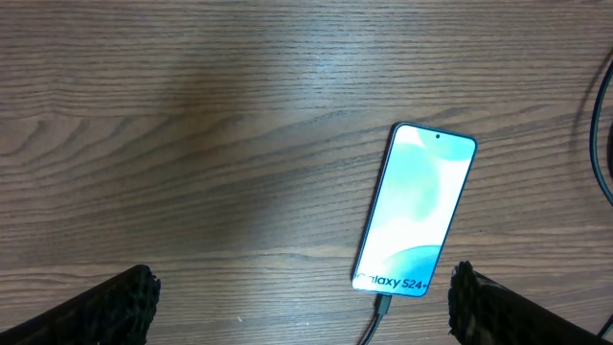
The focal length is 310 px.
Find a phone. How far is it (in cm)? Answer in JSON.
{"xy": [431, 153], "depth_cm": 26.1}
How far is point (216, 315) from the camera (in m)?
0.294
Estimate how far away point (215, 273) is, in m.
0.282
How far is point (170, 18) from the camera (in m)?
0.224
